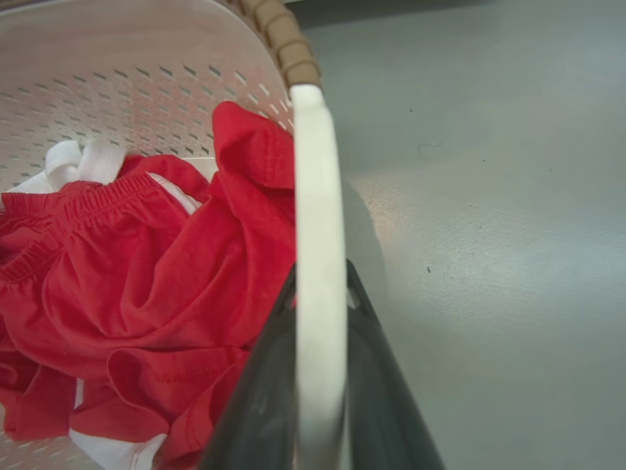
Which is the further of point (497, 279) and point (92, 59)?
point (497, 279)

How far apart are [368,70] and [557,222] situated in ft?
0.554

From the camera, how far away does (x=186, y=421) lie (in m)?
0.162

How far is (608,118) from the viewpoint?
7.89 inches

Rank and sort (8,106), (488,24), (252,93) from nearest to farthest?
(252,93) < (8,106) < (488,24)

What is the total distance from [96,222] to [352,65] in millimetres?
201

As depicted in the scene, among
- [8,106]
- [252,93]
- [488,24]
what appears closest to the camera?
[252,93]

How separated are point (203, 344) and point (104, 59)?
14.6cm

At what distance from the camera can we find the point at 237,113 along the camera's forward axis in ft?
0.536

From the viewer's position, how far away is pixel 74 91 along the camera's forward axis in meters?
0.181

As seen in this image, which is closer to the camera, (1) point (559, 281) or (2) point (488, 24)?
(1) point (559, 281)

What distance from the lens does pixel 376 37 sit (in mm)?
246

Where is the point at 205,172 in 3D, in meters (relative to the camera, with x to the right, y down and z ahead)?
(-0.072, -0.042, 0.226)

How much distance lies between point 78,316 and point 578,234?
1.020ft

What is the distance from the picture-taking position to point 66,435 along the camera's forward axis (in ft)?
0.648

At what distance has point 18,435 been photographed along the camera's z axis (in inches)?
7.44

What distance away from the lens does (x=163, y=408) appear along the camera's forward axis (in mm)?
171

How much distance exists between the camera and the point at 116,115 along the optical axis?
20.1cm

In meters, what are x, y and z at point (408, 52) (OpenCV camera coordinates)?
(0.070, -0.133, 0.239)

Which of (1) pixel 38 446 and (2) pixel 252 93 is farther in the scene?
(1) pixel 38 446

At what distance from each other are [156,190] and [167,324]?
7.7cm

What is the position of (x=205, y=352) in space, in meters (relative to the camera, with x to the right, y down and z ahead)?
(-0.058, 0.063, 0.172)

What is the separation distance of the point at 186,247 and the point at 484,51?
238 mm
